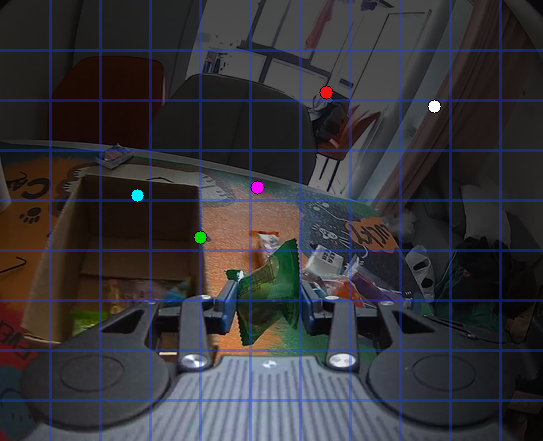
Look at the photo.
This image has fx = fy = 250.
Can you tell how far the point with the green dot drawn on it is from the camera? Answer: 237 mm
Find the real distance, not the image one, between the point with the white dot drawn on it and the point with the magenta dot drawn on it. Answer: 1661 mm
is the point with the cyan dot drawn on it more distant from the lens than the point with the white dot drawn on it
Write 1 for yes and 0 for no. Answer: 0
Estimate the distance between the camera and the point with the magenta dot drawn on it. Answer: 525 mm
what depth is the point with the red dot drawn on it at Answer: 1768 mm
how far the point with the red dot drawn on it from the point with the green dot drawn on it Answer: 1943 mm
